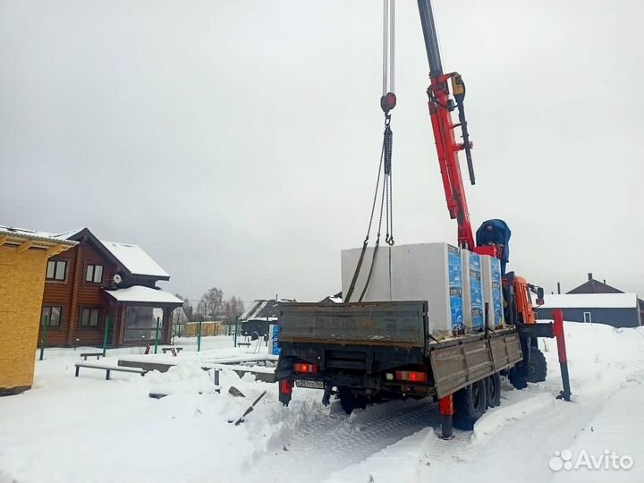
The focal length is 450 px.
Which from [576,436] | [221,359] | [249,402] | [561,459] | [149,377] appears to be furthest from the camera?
[221,359]

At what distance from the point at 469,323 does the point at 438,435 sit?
1.91m

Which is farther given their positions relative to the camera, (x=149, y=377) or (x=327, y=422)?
(x=149, y=377)

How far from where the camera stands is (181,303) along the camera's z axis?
26859mm

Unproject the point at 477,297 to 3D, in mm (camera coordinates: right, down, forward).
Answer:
(2830, 1019, 8203)

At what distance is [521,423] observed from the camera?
757cm

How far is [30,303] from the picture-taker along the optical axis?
1035 centimetres

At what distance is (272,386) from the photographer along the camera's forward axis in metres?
9.54

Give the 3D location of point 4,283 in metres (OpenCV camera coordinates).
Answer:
(-6.94, 0.93, 9.84)

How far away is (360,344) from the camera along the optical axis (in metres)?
6.18

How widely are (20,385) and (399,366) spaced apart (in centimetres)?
890

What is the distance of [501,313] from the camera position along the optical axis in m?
9.85

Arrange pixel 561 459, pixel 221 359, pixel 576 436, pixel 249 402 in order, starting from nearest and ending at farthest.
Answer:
pixel 561 459 < pixel 576 436 < pixel 249 402 < pixel 221 359

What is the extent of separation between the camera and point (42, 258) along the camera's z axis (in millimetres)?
10688

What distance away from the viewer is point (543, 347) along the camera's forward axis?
21.8 m

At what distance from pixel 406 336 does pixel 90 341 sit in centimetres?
2406

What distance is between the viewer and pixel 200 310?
153 ft

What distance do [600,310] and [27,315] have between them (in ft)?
183

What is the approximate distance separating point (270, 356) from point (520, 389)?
7769mm

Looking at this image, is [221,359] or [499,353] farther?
[221,359]

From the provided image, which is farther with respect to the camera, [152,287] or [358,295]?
[152,287]

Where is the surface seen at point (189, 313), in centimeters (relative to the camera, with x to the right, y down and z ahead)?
(-1484, 804, 5025)

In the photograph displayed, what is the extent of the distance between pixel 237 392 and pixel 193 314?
51522 millimetres
